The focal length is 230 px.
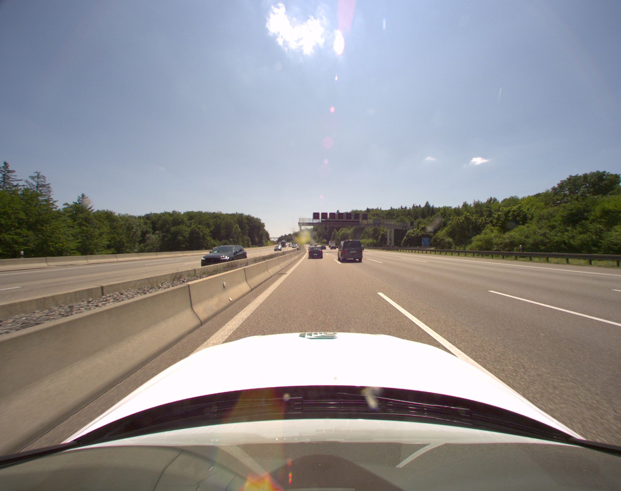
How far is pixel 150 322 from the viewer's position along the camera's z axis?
11.2 ft

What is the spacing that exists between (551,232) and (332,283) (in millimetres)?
26701

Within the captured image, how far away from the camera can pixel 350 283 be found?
9.25 metres

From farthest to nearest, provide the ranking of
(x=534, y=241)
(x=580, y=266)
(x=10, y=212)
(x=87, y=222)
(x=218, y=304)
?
(x=87, y=222), (x=10, y=212), (x=534, y=241), (x=580, y=266), (x=218, y=304)

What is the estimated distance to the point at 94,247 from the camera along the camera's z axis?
53614 millimetres

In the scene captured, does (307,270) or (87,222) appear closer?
(307,270)

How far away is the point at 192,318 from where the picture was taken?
4332 millimetres

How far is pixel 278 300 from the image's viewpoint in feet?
21.7

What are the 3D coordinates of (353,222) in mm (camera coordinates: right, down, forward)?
(9042, -5098, 54305)

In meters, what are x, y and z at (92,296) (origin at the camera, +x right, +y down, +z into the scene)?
(-4.27, 1.00, 4.47)

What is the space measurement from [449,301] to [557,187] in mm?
88842

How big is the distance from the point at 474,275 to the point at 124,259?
35.6 meters

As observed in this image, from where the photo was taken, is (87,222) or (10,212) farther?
(87,222)

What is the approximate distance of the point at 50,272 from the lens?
15.8m

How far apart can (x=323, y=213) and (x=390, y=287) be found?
46859 millimetres

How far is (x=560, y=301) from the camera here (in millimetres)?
5829

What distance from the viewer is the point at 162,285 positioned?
6068mm

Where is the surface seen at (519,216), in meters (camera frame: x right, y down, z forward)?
(26.32, -3.55, 29.90)

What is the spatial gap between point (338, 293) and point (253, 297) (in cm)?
261

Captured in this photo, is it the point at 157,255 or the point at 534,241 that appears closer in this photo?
the point at 534,241

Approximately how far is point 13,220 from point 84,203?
3864 cm

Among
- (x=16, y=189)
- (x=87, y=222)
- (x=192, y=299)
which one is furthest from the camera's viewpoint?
(x=87, y=222)

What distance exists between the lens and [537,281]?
8.93m
